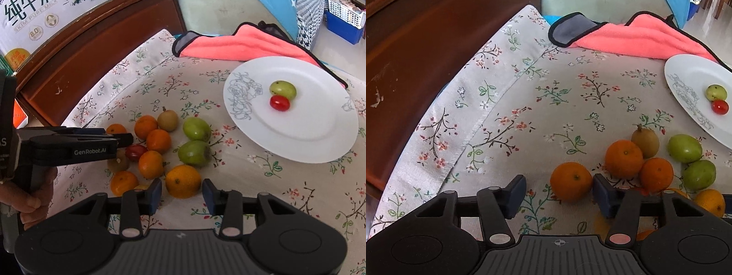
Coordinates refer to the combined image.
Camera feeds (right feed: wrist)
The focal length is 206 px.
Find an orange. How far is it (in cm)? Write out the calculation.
Location: (571, 182)
Endpoints: (551, 190), (590, 173)
Apparent size = √((590 - 551)² + (190 - 173)²) = 43 px
True size ≈ 3.1 cm
Depth = focal length × true size / apparent size = 206 × 3.1 / 43 = 14.9 cm
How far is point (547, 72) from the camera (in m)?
0.261
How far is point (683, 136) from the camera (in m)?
0.172
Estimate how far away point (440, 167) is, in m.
0.165
